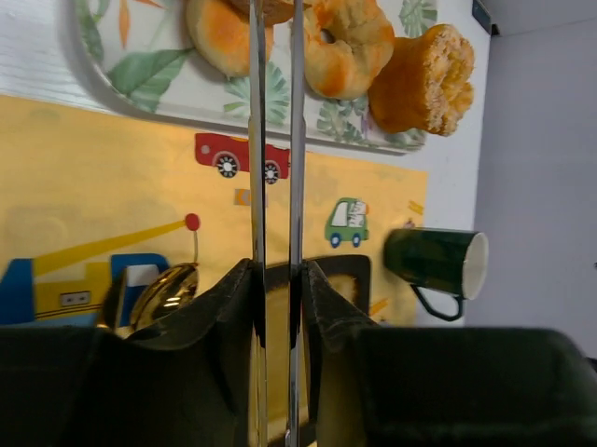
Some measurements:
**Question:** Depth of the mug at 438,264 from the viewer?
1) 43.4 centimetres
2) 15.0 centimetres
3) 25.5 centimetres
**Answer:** 1

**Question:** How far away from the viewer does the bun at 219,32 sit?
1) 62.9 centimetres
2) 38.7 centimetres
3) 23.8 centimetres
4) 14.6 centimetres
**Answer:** 3

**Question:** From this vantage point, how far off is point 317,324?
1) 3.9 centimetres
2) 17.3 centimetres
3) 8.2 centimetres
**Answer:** 3

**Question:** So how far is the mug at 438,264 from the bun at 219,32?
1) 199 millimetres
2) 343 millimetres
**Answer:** 2

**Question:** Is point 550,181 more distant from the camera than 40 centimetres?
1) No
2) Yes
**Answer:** 2

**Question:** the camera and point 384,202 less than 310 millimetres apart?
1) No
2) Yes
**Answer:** 1

